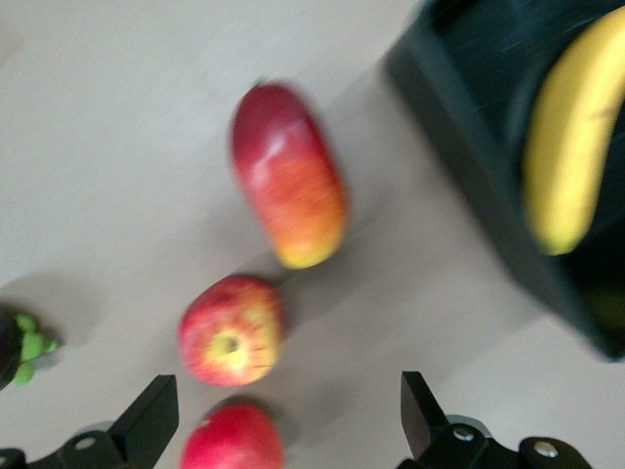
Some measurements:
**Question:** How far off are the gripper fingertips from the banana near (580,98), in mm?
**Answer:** 261 mm.

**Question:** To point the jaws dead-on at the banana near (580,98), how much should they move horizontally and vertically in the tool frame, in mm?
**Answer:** Right: 189 mm and up: 149 mm.

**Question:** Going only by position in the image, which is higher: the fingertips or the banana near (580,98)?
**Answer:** The banana near (580,98).

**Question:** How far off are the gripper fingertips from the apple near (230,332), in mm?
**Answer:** 84 mm.

